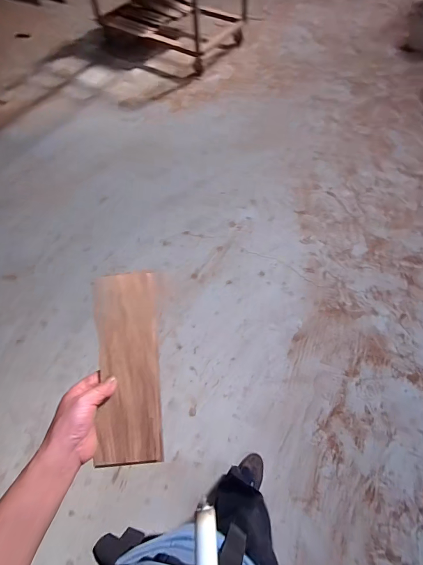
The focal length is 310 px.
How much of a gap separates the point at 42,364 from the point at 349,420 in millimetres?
1356

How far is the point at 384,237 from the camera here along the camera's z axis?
1.671 m

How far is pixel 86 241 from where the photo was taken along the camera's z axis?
5.717 ft

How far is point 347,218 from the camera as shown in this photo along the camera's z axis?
1.755 metres

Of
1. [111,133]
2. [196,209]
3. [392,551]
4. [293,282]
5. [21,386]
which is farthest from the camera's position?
[111,133]

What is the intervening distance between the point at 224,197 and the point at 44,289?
3.739 feet

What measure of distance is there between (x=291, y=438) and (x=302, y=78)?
251.5cm

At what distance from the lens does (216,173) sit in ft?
6.541

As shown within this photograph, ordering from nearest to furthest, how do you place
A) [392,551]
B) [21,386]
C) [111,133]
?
[392,551]
[21,386]
[111,133]

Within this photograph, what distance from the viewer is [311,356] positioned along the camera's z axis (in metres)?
1.420

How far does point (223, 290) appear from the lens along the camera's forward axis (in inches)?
63.27

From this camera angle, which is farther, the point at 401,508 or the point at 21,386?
the point at 21,386

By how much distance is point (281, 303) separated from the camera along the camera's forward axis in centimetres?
155.8

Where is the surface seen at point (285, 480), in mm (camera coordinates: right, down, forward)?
(279, 747, 1182)

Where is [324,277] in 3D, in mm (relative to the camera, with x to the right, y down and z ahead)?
(579, -24, 1598)

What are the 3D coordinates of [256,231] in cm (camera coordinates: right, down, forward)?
(26.0, -29.1, 179.0)

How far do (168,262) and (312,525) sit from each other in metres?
1.290

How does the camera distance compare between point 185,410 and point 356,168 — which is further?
point 356,168

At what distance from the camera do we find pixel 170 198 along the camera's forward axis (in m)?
1.888

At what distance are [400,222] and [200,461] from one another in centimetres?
162.4

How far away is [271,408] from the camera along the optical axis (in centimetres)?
133.2

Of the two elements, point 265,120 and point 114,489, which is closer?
point 114,489

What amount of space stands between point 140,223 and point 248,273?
2.272ft
